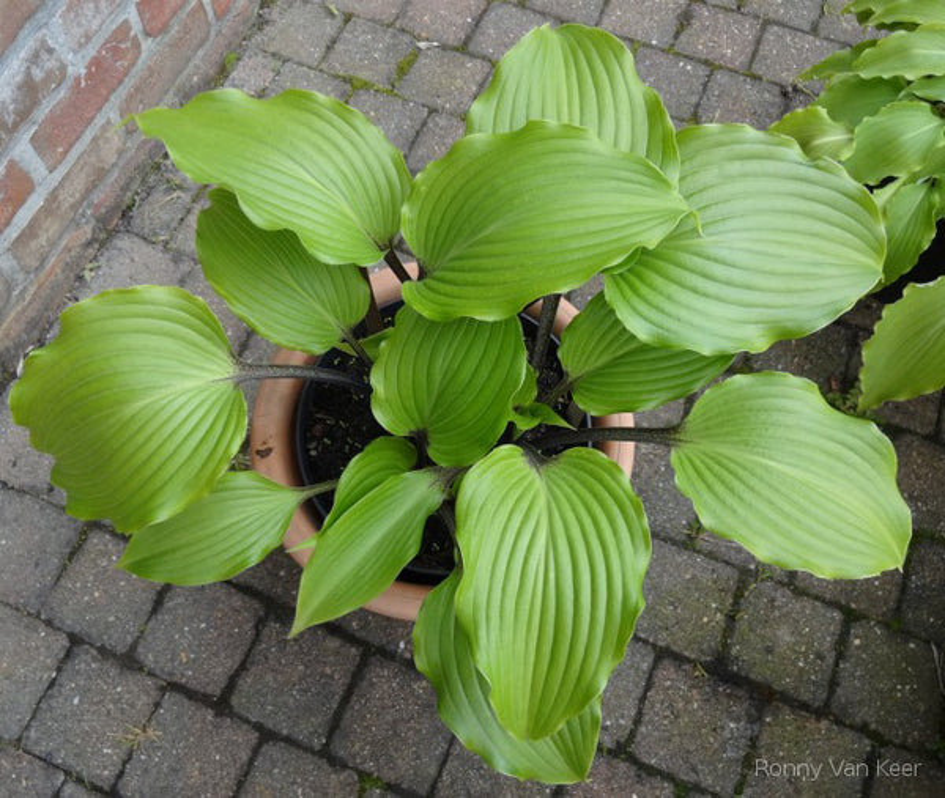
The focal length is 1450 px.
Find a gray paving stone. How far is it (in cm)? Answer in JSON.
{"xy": [92, 716], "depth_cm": 129.9}
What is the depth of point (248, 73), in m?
1.571
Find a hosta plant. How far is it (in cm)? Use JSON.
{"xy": [478, 372], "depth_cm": 103.7}
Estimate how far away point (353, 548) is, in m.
1.050
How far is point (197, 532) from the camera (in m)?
1.101
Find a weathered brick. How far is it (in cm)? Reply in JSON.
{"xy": [87, 95], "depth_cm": 138.8}
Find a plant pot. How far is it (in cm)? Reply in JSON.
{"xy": [284, 458], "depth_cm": 120.9}
